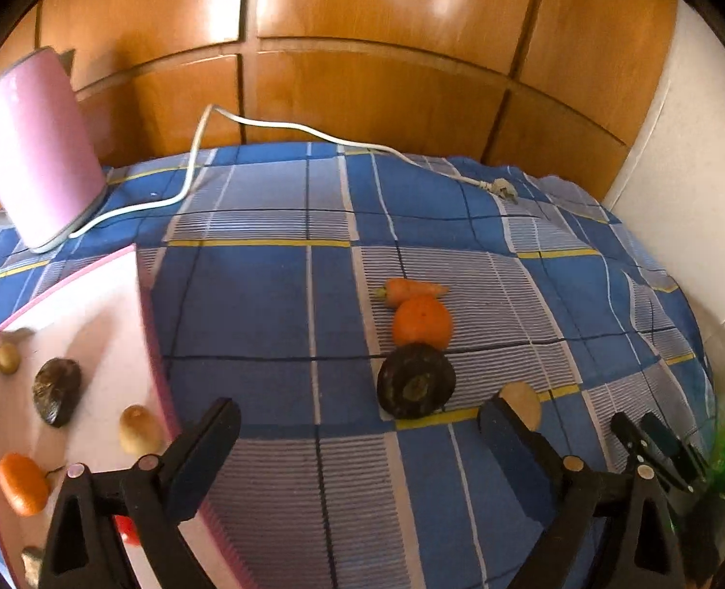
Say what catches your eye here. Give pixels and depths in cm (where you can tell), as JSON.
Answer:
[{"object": "carrot", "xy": [412, 289]}, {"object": "pink kettle", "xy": [39, 154]}, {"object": "dark round fruit", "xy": [416, 380], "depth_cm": 15.2}, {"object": "pink-rimmed white tray", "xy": [143, 314], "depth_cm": 14.3}, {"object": "plug", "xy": [501, 188], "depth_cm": 34.7}]

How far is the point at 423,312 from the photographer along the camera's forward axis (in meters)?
0.18

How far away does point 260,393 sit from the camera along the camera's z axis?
0.16 m

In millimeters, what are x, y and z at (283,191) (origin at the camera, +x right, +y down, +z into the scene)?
(-83, -111, 295)

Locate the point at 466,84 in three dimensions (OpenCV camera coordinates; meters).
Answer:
(0.155, -0.316, 0.343)

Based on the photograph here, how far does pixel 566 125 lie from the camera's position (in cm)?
38.7

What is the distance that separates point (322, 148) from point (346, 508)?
1.236ft

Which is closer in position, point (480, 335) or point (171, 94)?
point (480, 335)

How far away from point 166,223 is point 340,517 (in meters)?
0.28

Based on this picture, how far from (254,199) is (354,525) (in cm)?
28.9

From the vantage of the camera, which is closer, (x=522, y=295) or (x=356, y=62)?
(x=522, y=295)

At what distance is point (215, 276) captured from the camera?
0.21 meters

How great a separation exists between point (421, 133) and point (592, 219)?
35.1 cm

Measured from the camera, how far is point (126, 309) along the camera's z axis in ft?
0.56

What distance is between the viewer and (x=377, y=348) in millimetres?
194

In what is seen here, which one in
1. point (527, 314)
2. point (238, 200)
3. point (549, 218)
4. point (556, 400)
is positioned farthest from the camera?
point (549, 218)

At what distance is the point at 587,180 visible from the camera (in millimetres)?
484

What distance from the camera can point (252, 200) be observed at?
279 millimetres
